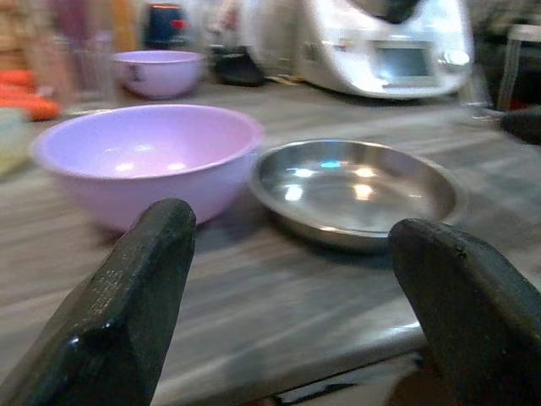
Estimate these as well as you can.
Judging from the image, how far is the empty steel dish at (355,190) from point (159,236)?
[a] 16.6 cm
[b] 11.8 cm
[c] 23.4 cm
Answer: [c] 23.4 cm
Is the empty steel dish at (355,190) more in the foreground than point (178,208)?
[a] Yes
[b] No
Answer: [b] No
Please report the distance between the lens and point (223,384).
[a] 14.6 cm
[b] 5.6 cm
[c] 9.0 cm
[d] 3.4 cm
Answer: [a] 14.6 cm
